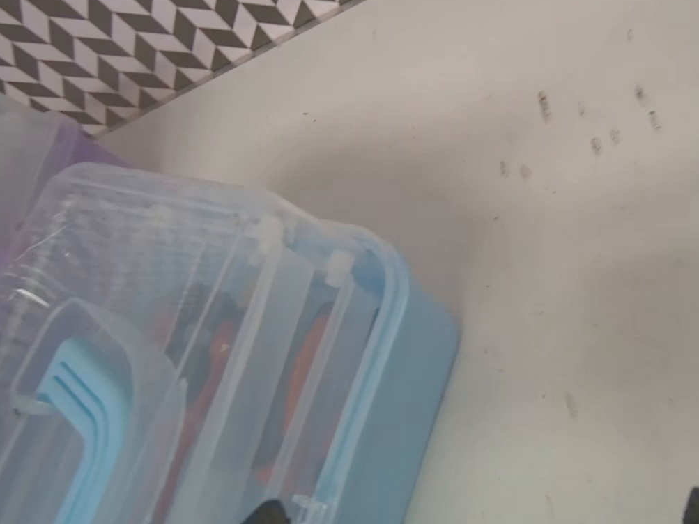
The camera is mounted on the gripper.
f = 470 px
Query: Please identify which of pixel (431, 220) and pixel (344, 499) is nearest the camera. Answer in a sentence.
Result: Between pixel (344, 499) and pixel (431, 220), the nearer to the camera turns out to be pixel (344, 499).
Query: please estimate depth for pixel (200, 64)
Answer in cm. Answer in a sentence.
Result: In this image, the depth of pixel (200, 64) is roughly 47.4cm.
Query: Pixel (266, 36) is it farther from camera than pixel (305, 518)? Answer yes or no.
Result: yes
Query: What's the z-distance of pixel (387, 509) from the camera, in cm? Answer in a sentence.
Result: The distance from the camera to pixel (387, 509) is 20.7cm.
